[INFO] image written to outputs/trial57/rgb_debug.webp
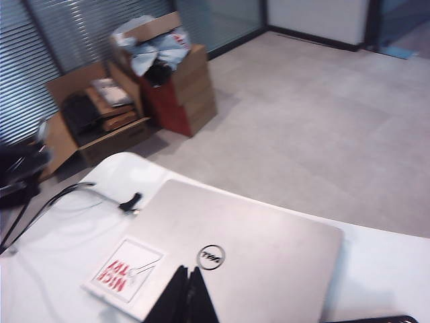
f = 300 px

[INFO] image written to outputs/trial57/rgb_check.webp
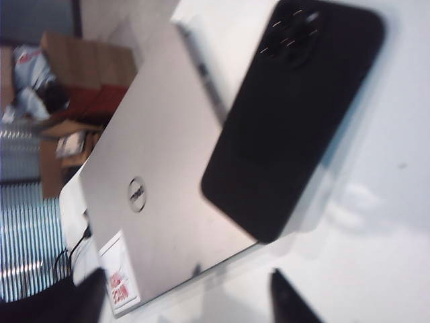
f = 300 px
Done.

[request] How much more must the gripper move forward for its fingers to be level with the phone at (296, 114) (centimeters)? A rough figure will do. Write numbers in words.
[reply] thirteen centimetres
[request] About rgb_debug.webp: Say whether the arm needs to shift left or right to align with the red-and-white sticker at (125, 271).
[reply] left
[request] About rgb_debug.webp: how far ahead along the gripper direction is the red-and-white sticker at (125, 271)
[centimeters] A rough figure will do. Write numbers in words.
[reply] twenty-four centimetres
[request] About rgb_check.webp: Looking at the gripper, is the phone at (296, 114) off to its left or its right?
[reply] right
